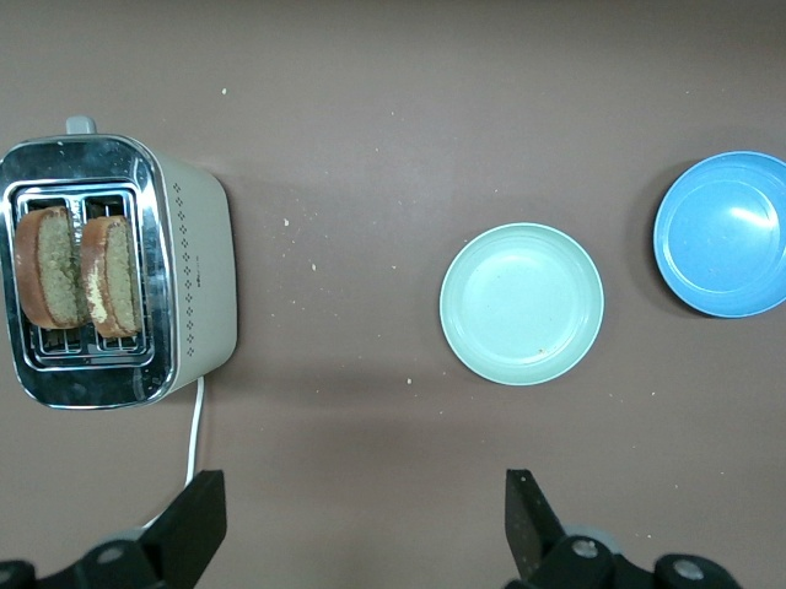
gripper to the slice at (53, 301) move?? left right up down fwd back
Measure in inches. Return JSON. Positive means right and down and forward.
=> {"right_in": -10.8, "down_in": -1.6, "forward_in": 9.0}
